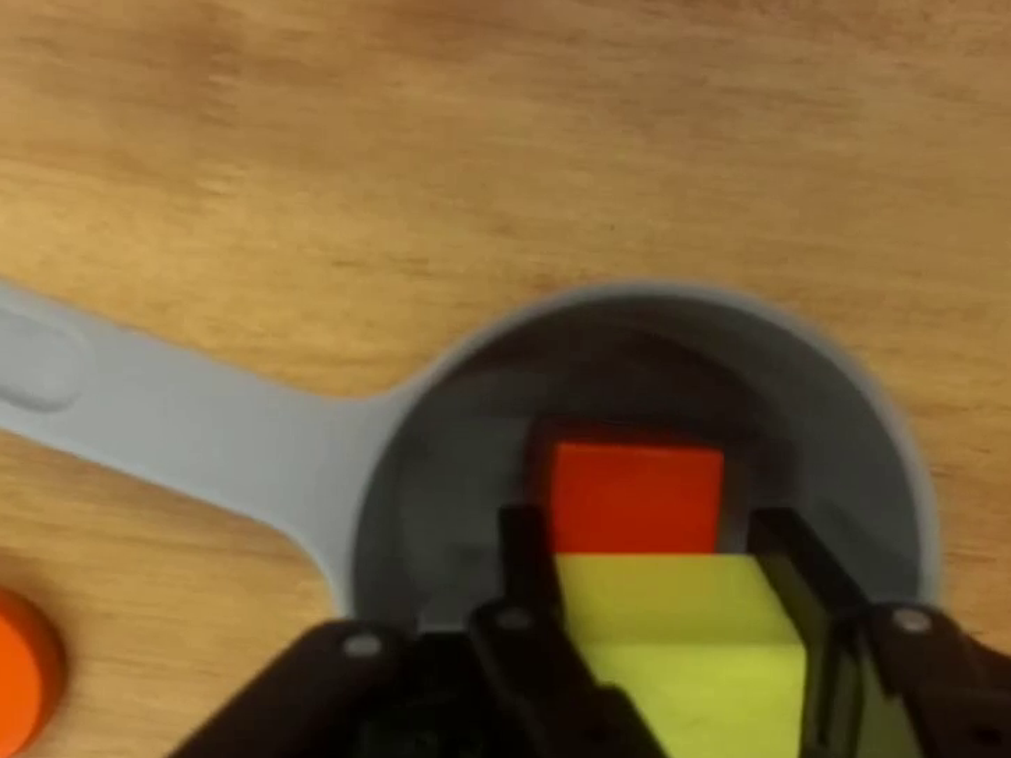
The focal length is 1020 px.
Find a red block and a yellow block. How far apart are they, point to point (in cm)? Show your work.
Red block: at (636, 496), depth ~ 17.0 cm
Yellow block: at (723, 709), depth ~ 13.8 cm
Difference across the image ~ 2.8 cm
Depth difference = 17.0 - 13.8 = 3.2 cm
Straight-line distance = sqrt(difference across the image**2 + depth difference**2) = sqrt(2.8**2 + 3.2**2) = 4.3 cm
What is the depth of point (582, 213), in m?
0.193
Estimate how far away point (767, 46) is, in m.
0.191
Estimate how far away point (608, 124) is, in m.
0.191
